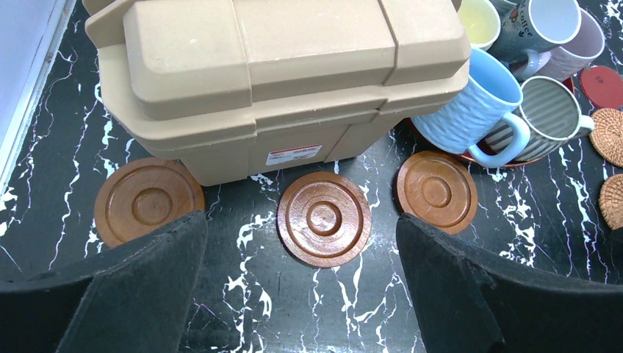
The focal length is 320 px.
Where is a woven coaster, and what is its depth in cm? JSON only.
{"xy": [606, 136], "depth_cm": 47.5}
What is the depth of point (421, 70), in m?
0.201
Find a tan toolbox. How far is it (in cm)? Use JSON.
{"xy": [256, 86], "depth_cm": 17.6}
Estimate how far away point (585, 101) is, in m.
0.494
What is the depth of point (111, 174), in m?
0.345
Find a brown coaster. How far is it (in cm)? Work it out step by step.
Position in the image: (323, 213)
Edges: (290, 185), (358, 253)
Span in pixels = √((358 - 290)² + (253 - 185)²) = 96 px
Actual span ≈ 10.8 cm
Depth = focal length · actual span / span in pixels = 320 · 10.8 / 96 = 36.0 cm
